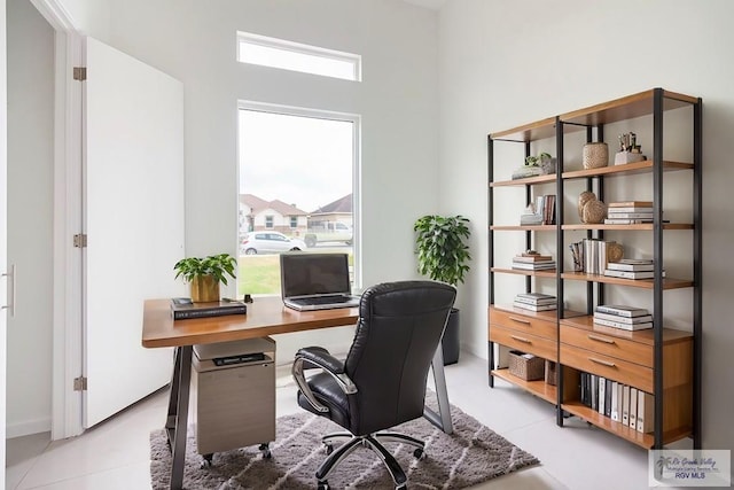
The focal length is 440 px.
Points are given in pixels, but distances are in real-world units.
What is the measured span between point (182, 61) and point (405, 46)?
2227 mm

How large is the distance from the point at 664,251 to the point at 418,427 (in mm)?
1847

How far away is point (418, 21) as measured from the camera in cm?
465

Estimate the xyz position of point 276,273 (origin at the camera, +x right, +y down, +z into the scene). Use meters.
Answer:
(-0.86, 0.27, 4.16)

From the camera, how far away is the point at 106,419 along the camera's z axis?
2.92 meters

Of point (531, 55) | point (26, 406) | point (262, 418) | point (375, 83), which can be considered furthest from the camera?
point (375, 83)

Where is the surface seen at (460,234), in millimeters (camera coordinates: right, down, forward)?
(925, -102, 4316)

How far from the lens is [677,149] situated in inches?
98.9

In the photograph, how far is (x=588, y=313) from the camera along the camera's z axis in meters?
3.03

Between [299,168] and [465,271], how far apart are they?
6.33 feet

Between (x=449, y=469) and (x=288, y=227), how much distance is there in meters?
2.64

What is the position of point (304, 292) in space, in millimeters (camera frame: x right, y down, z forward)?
(-389, 292, 2713)

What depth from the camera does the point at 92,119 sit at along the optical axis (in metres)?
2.79

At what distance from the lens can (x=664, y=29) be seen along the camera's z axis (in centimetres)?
256

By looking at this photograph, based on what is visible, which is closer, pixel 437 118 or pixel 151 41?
pixel 151 41

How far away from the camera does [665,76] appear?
256cm

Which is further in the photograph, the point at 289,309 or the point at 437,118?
the point at 437,118

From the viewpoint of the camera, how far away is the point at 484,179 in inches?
161

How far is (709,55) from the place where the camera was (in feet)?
7.67

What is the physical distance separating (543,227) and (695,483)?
163cm

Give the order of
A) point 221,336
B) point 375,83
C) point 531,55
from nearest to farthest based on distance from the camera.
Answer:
point 221,336, point 531,55, point 375,83

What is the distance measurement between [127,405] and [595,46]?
4097 mm
